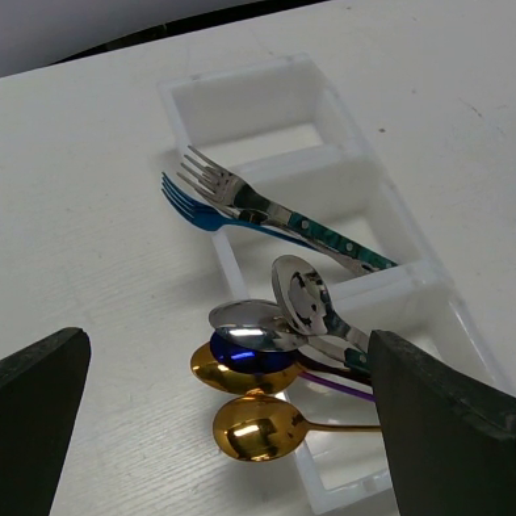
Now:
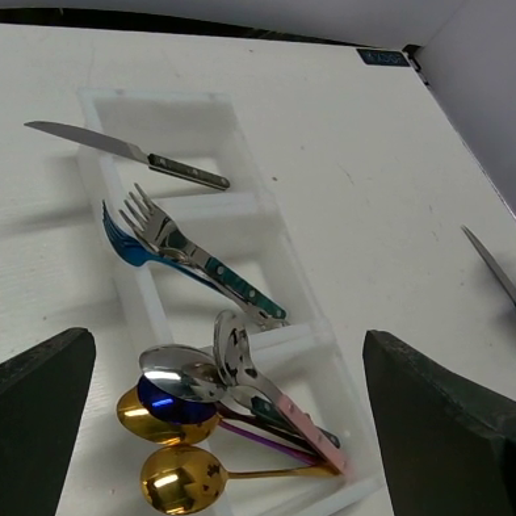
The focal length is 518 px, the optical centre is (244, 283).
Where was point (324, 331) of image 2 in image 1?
[426, 273]
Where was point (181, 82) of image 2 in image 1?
[275, 57]
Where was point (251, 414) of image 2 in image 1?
[345, 367]
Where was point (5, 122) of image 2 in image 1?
[115, 133]
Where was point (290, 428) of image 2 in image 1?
hidden
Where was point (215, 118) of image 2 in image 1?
[299, 80]
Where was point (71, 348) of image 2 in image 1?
on the gripper
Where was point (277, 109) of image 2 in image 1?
[382, 59]
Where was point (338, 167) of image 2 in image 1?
[460, 103]
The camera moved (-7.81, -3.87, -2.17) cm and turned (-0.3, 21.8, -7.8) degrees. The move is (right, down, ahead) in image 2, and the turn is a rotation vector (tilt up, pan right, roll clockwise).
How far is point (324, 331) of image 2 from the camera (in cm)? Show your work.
Same point in image 1: (426, 273)
Lens distortion: small
Without the rotation = (426, 273) rotated by (0.3, -21.8, 7.8) degrees = (222, 281)
Disparity in x = 222 − 324 = -102 px
Pixels from centre = 222 − 244 = -22 px
Depth = (focal length × move right − pixels from centre × move ahead) ÷ disparity = (518 × (-7.81) − (-22) × (-2.17)) ÷ (-102) = (-4045.58 − 47.74) ÷ (-102) = -4093.32 ÷ (-102) = 40.1 cm
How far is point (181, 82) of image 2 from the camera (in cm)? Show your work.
Same point in image 1: (275, 57)
Lens distortion: small
Without the rotation = (275, 57) rotated by (0.3, -21.8, 7.8) degrees = (105, 37)
Disparity in x = 105 − 181 = -76 px
Pixels from centre = 105 − 244 = -139 px
Depth = (focal length × move right − pixels from centre × move ahead) ÷ disparity = (518 × (-7.81) − (-139) × (-2.17)) ÷ (-76) = (-4045.58 − 301.63) ÷ (-76) = -4347.21 ÷ (-76) = 57.2 cm
